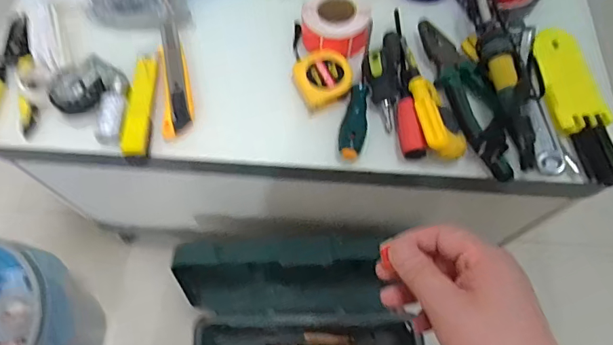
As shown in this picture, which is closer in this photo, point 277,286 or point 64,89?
point 64,89

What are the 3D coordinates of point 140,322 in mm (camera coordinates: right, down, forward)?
(-320, 287, 820)

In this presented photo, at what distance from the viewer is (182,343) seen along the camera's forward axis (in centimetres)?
81.8

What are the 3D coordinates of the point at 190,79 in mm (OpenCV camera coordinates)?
(-132, -105, 484)

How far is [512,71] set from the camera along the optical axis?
1.374ft

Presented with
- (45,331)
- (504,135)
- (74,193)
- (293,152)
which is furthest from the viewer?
(74,193)

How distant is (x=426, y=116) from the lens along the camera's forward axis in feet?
1.363

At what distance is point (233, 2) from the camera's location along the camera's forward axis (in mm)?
526

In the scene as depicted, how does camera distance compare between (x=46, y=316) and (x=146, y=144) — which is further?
(x=46, y=316)

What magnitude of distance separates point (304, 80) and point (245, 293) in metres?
0.390

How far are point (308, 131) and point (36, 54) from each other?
0.313 m

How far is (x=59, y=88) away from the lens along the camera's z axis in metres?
0.426

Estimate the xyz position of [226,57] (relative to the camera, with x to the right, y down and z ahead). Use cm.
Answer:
(-9.5, -13.5, 50.1)

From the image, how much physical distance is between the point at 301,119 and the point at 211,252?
221 mm

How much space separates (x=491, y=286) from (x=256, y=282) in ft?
1.572

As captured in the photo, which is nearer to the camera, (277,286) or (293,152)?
(293,152)

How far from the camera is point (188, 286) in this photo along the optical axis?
0.673 meters

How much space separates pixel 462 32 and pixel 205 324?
1.805 ft

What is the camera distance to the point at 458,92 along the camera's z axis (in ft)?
1.472

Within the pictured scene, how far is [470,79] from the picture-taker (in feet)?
1.495

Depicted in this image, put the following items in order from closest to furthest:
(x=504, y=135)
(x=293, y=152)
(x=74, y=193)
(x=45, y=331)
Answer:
(x=504, y=135) → (x=293, y=152) → (x=45, y=331) → (x=74, y=193)

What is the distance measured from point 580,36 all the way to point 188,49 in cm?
43.7

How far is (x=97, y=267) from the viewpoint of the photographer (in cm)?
81.9
